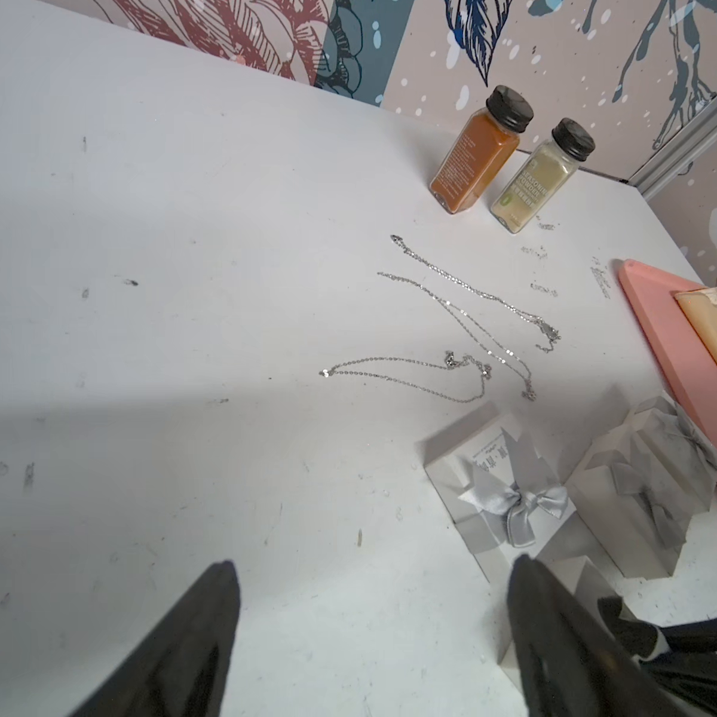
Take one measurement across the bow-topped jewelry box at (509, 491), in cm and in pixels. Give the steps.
Physical size ≈ 7.6 cm
Edges: (455, 527), (549, 466)
Apparent size = √((549 - 455)² + (527 - 466)²) = 112 px
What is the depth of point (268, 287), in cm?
28.1
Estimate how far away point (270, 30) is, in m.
0.407
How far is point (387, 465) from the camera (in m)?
0.254
